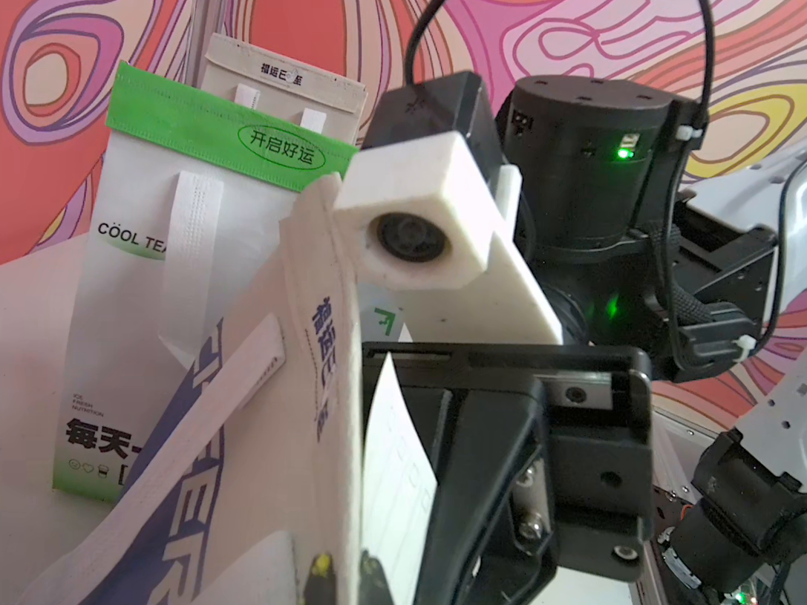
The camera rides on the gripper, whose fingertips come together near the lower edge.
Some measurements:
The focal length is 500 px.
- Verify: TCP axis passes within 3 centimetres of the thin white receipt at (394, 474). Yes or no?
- Yes
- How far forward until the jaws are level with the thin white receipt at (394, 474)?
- Approximately 25 millimetres
